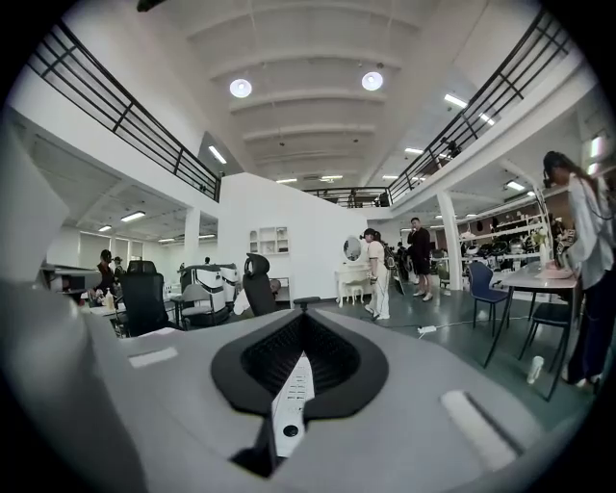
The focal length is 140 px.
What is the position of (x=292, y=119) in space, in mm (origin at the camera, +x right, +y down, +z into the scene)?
(-572, -4666, 4596)

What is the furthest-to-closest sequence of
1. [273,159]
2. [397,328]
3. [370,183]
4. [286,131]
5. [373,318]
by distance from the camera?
[370,183] > [273,159] > [286,131] > [373,318] > [397,328]

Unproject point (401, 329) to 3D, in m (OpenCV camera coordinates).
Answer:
(1.323, 1.231, 1.638)

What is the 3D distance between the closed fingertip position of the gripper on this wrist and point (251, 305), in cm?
81.1

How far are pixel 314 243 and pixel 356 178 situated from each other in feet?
21.772

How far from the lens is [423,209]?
4.087 metres

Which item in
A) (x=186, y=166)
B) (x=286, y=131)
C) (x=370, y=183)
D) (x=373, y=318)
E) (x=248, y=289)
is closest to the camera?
(x=248, y=289)

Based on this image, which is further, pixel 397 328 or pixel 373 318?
pixel 373 318

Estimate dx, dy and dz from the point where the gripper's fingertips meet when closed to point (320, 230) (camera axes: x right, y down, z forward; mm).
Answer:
(351, -329, 3466)

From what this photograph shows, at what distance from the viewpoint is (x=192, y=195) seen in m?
2.735

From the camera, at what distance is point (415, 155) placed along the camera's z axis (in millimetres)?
5274

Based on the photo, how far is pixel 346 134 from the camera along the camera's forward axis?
17.314ft

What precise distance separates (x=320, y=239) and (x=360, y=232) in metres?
1.051

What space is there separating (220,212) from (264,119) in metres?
3.951

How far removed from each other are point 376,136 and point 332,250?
5.401 meters

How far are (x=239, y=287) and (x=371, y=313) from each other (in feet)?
9.176

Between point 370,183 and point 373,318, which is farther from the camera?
point 370,183

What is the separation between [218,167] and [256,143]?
6.956 feet

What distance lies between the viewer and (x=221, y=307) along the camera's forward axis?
244.6 centimetres

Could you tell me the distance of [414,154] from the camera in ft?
17.128

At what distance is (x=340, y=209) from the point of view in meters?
3.662

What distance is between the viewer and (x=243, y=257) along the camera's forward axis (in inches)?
136.43

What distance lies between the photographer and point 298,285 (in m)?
3.372

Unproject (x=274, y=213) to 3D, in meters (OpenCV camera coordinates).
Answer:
(-0.821, -0.724, 3.611)

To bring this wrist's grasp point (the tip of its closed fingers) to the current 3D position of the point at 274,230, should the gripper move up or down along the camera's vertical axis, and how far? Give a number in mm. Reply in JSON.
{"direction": "up", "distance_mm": 327}

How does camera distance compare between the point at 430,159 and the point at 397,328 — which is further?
the point at 430,159

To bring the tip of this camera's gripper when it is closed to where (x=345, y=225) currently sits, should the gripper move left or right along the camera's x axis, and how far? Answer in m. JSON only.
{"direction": "right", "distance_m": 0.972}
